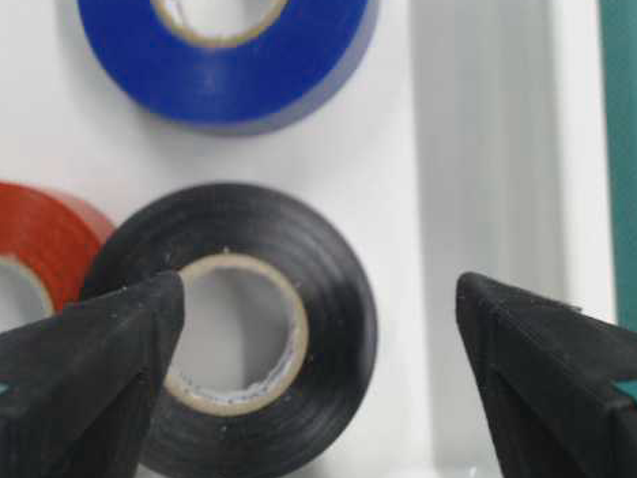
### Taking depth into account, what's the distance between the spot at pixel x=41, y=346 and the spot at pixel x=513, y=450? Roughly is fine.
~0.07 metres.

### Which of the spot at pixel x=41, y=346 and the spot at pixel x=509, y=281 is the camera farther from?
The spot at pixel x=509, y=281.

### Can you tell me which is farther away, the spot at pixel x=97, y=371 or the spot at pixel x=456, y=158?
The spot at pixel x=456, y=158.

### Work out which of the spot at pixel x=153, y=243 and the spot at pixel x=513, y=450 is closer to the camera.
The spot at pixel x=513, y=450.

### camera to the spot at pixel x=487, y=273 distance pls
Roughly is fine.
~0.22 metres.

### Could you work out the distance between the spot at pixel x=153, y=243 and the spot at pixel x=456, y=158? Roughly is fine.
~0.08 metres.

